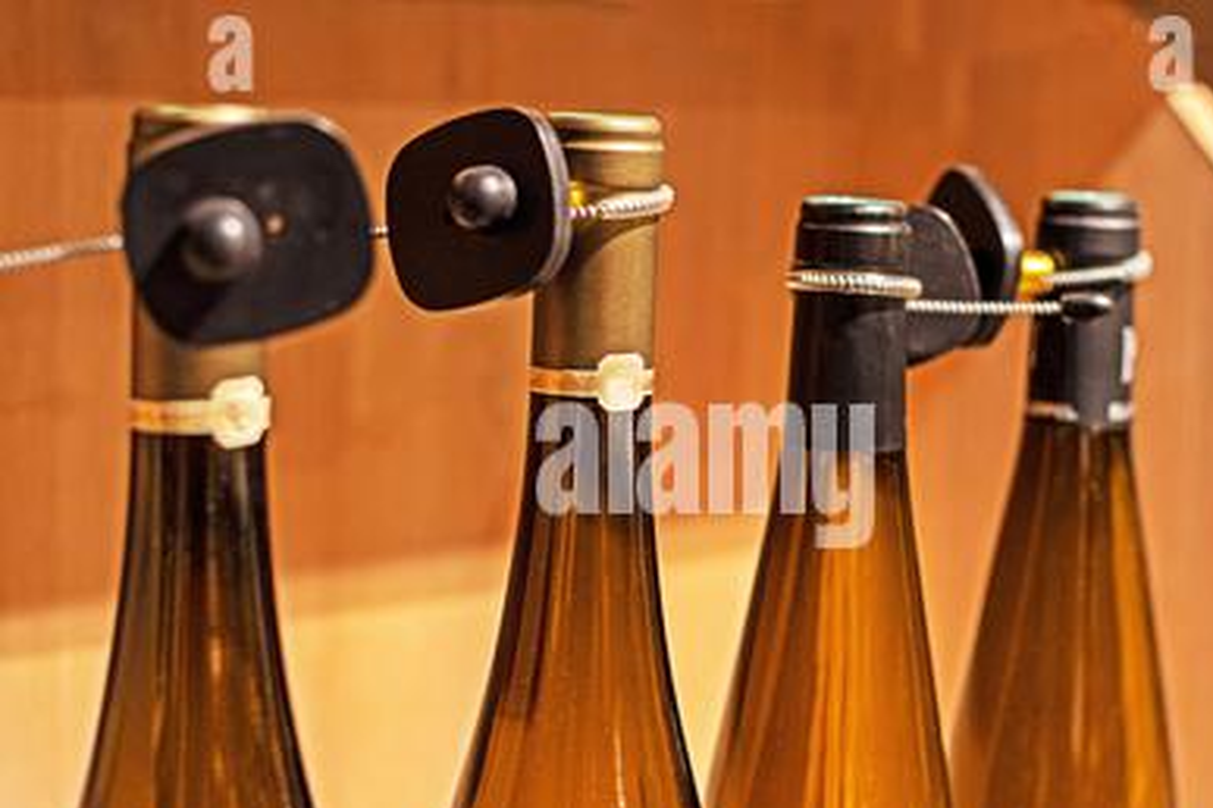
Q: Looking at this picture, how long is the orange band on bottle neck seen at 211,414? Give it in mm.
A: 32 mm.
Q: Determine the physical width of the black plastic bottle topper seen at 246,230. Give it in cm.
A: 4.8 cm.
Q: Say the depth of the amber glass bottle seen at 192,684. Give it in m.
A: 0.756 m.
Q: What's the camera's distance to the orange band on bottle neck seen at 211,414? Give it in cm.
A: 69.8 cm.
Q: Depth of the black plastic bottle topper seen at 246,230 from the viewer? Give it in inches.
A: 23.7 in.
